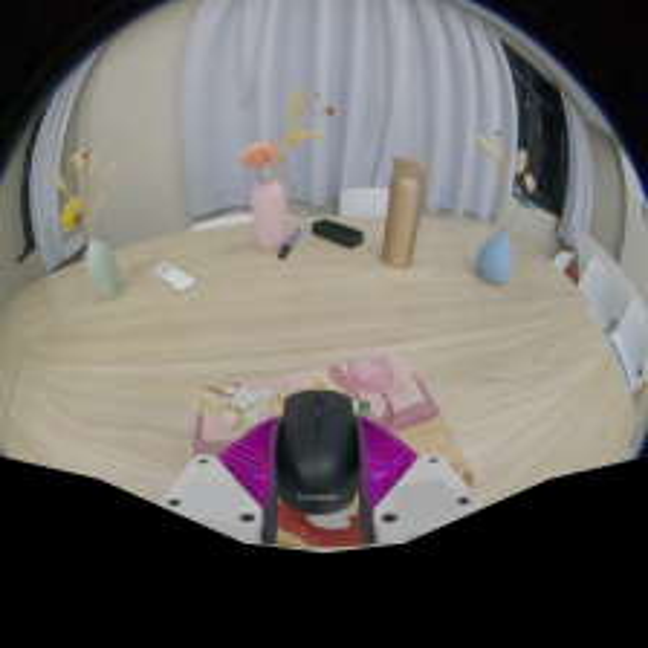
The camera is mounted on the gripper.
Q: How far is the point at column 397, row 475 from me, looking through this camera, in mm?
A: It's 87 mm away.
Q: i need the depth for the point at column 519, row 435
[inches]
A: I'd say 8.4 in.
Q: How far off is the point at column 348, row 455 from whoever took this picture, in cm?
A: Depth: 11.9 cm.
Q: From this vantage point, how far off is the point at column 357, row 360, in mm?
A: Maybe 304 mm.
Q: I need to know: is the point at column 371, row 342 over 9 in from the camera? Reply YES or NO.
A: YES.
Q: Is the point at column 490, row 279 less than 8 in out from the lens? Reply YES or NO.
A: NO.
